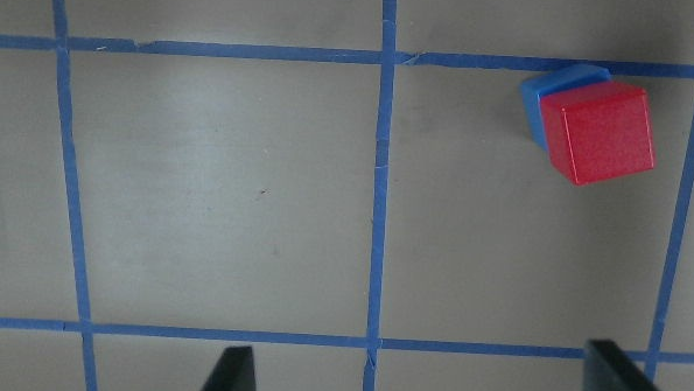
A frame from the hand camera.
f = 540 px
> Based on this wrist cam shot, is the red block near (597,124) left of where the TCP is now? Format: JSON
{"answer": false}
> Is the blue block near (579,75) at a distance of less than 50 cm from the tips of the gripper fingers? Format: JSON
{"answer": true}
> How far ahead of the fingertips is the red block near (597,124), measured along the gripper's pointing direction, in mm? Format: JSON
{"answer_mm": 163}
